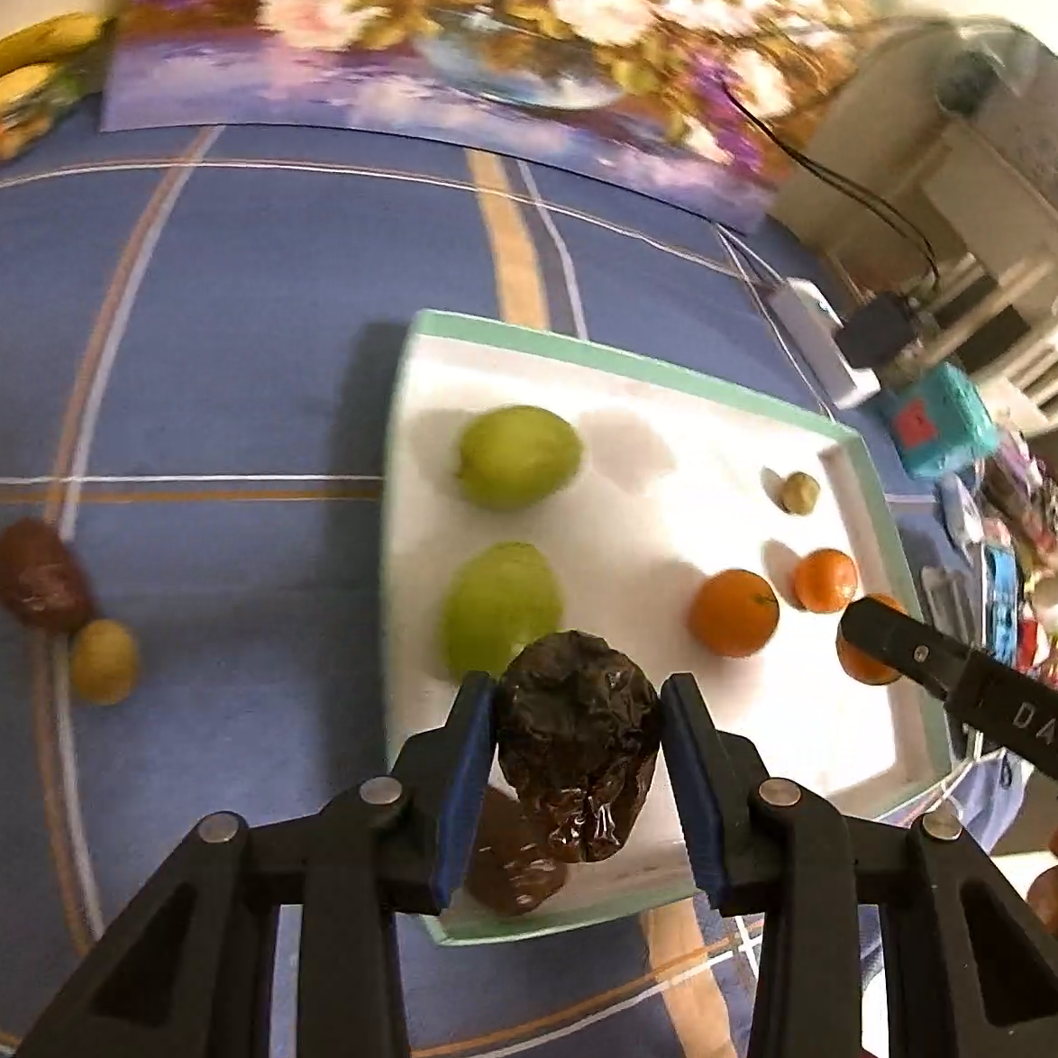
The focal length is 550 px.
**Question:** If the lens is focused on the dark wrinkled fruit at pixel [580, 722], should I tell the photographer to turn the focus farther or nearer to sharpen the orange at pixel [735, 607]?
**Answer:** Farther.

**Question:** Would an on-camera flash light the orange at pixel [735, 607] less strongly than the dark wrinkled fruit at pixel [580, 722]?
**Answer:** Yes.

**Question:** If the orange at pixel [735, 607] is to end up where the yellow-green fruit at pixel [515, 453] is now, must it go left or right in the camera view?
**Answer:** Left.

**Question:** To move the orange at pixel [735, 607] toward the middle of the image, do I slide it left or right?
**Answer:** Left.

